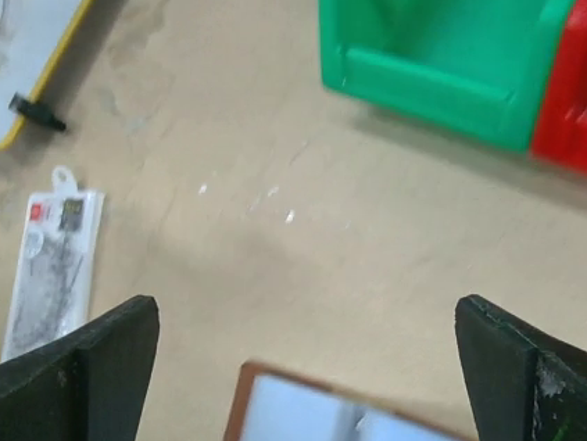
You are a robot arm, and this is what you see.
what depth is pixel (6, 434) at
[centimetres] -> Approx. 7.6 centimetres
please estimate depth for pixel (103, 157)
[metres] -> Approx. 0.422 metres
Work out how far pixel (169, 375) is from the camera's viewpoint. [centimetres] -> Approx. 35.2 centimetres
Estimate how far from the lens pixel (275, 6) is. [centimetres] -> Approx. 38.1 centimetres
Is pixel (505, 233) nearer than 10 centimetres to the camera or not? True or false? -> False
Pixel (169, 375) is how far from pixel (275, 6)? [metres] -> Approx. 0.258 metres
